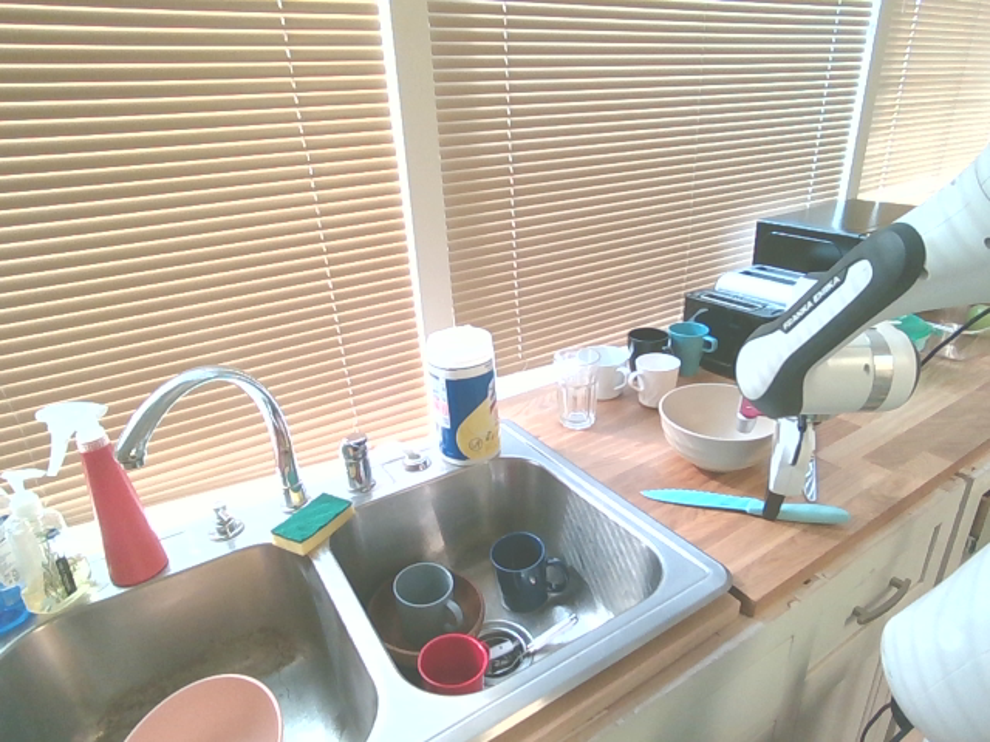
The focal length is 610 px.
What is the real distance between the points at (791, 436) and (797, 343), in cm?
18.6
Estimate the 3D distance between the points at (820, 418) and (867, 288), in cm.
28.6
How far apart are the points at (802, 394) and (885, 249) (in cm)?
17.7
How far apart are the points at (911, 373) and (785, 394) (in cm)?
13.0
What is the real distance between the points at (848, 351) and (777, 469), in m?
0.178
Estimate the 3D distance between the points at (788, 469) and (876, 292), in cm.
29.2
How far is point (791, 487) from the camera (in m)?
0.730
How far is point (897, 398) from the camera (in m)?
0.626
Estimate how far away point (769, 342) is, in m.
0.622
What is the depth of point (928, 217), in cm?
47.4
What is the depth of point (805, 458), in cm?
71.4
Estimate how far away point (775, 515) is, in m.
0.847
